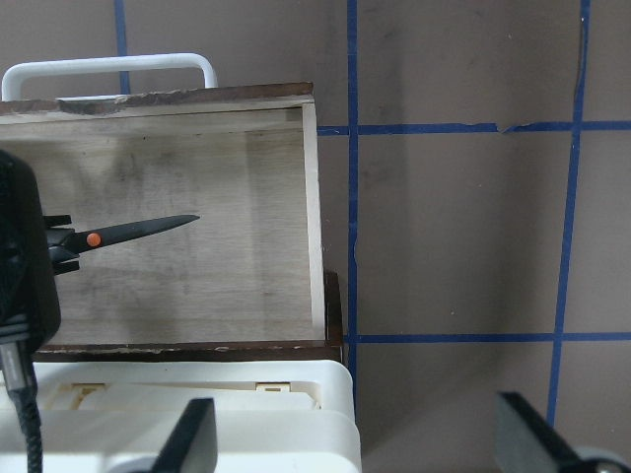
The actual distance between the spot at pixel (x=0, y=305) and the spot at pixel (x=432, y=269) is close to 17 inches.
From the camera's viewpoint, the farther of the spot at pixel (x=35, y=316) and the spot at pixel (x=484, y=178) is the spot at pixel (x=484, y=178).
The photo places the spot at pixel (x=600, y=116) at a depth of 19 inches.
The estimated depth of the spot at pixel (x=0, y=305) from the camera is 7 inches.
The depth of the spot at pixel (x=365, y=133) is 19 inches.
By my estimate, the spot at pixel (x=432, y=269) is 20 inches from the camera.
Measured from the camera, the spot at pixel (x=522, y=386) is 21 inches away.
